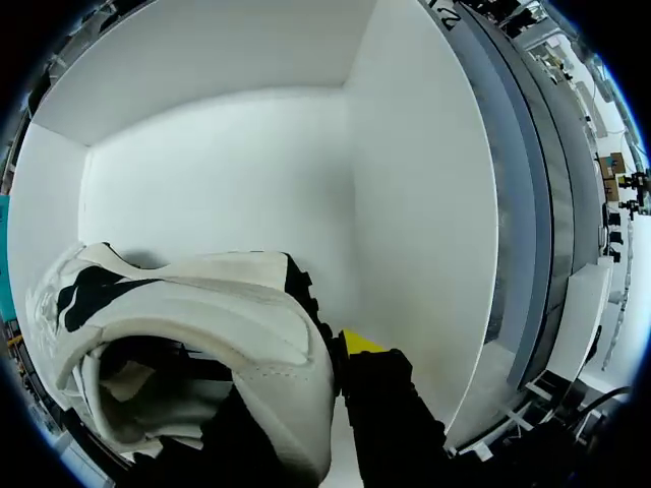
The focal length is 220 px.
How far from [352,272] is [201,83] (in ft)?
0.78

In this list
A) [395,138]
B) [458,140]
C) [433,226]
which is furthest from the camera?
[395,138]

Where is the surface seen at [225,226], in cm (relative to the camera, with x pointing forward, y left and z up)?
(17.3, 8.6, 2.0)

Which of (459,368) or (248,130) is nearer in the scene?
(459,368)

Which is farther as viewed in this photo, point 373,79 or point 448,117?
point 373,79

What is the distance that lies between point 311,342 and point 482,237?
0.244 ft

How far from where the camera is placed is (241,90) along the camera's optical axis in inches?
6.42

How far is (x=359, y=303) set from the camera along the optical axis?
190 mm

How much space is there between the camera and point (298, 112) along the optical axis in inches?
6.90

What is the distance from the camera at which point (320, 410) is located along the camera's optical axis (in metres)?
0.06

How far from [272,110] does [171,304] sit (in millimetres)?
187

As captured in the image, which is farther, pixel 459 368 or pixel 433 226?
pixel 433 226

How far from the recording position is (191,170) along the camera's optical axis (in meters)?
0.17

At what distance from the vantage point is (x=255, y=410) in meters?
0.05

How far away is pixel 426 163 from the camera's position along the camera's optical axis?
84 millimetres

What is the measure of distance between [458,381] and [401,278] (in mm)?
68

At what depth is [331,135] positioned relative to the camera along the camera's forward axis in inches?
7.11

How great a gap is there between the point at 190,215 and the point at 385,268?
171mm

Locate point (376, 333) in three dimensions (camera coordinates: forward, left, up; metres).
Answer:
(0.157, -0.042, -0.067)

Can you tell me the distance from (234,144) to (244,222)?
0.246 feet

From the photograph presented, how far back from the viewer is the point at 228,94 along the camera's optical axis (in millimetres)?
163

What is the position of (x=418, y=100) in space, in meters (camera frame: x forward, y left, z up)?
(0.077, -0.045, 0.071)

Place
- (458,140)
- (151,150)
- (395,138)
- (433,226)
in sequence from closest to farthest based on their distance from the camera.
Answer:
(458,140)
(433,226)
(395,138)
(151,150)
